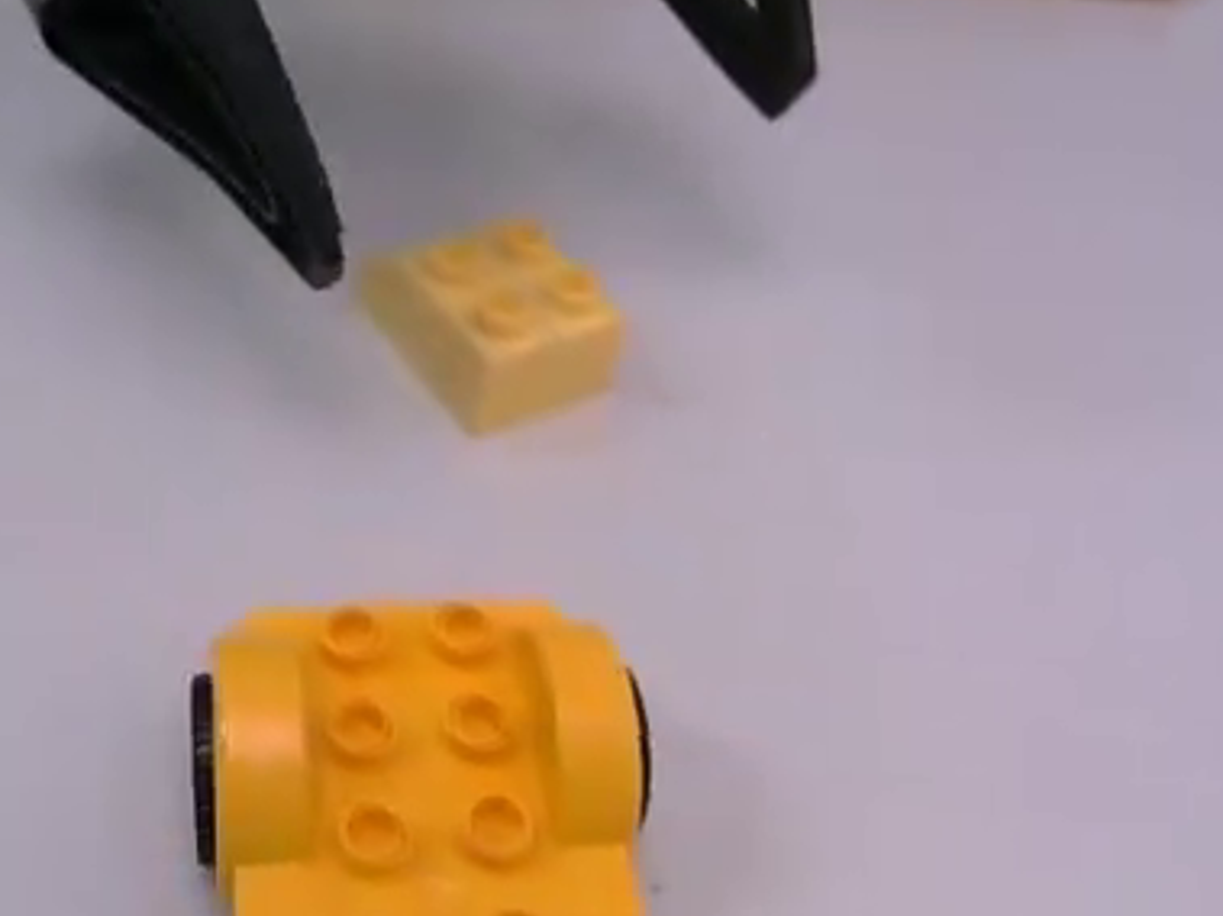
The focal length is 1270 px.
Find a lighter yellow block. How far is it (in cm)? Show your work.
Position in the image: (498, 320)
Opposite edges: (405, 354), (601, 289)
Apparent size = √((601 − 405)² + (354 − 289)²) = 206 px
Actual size ≈ 4.0 cm
Depth = focal length × actual size / apparent size = 1270 × 4.0 / 206 = 24.7 cm
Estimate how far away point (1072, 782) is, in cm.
20.4
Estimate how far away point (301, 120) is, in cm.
19.4
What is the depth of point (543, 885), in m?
0.159
